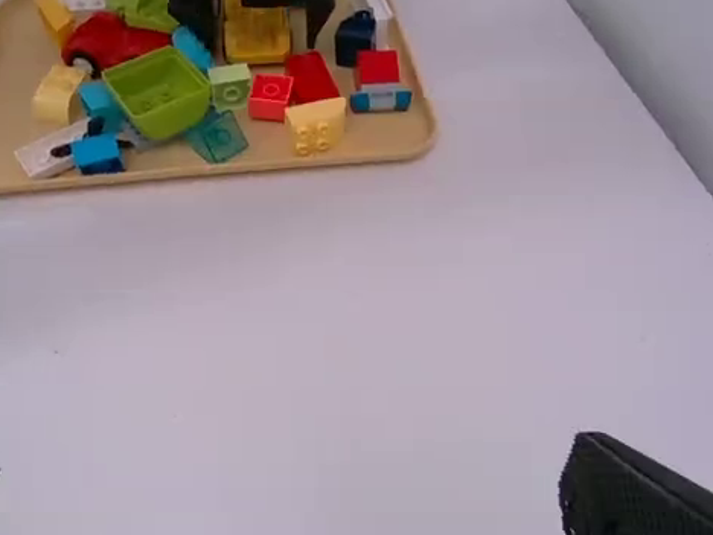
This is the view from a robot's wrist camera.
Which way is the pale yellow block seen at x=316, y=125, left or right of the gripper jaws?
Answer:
Going by the photo, right.
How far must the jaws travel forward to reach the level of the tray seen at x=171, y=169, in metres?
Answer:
Around 0.353 metres to go.
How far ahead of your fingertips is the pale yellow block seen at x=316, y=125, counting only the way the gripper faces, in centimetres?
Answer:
36.9 centimetres forward.
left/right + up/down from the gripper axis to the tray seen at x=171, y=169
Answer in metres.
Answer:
The in-plane displacement from the gripper axis to the tray seen at x=171, y=169 amounts to 0.082 metres left and 0.066 metres down.
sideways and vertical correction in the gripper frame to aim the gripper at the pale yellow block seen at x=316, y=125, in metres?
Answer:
The gripper should go 0.025 metres right and 0.037 metres down.
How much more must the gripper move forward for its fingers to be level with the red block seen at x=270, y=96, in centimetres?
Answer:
That'd be 40.5 centimetres.
